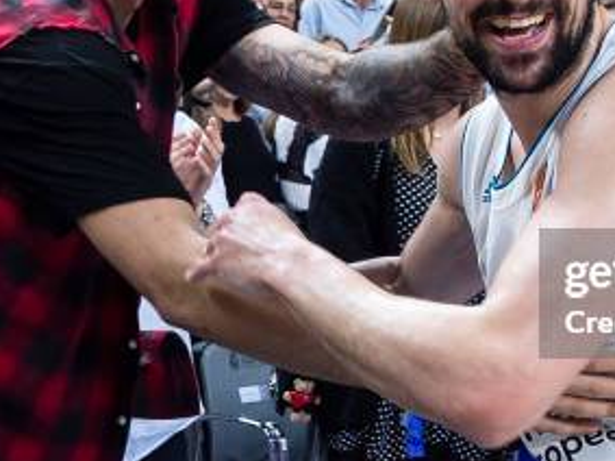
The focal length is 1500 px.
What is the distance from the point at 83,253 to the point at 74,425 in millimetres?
287

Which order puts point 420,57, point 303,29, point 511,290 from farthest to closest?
point 303,29
point 420,57
point 511,290

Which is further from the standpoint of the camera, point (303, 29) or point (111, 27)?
point (303, 29)

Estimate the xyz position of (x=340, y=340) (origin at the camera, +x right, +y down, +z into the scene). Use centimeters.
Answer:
(4, 15, 203)

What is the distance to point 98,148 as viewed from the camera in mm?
2257

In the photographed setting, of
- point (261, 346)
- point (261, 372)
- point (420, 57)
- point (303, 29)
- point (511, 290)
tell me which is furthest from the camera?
point (303, 29)

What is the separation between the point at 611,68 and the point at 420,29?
2185 mm

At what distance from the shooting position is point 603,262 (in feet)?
6.45

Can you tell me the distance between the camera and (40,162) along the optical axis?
227 cm

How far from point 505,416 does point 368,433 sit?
242 cm

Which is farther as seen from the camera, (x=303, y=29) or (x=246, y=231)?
(x=303, y=29)

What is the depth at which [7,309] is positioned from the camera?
7.86 feet

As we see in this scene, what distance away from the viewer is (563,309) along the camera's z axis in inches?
78.0

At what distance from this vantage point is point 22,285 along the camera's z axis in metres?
2.39

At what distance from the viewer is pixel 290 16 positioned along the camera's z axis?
7413 mm

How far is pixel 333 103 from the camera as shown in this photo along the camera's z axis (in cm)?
290

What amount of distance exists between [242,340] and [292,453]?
3.15m

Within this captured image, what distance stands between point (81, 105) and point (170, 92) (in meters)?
0.41

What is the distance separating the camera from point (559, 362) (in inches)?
78.3

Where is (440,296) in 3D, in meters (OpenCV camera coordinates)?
(0.24, 0.12, 2.76)

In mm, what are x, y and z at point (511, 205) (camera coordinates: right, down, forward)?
(310, -37, 2260)

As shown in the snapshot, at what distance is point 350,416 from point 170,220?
218 cm

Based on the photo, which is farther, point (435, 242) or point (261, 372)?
point (261, 372)
